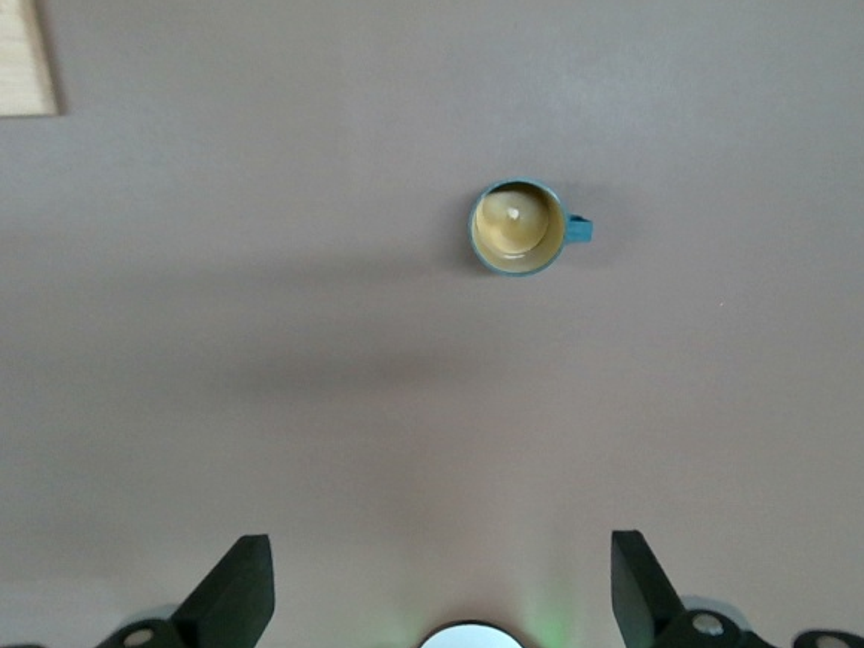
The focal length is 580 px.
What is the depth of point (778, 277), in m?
0.583
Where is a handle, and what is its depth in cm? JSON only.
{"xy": [581, 227], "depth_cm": 51.2}
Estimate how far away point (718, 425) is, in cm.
63.0
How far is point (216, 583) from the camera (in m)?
0.125
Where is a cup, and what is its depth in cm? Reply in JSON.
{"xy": [522, 225], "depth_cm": 57.1}
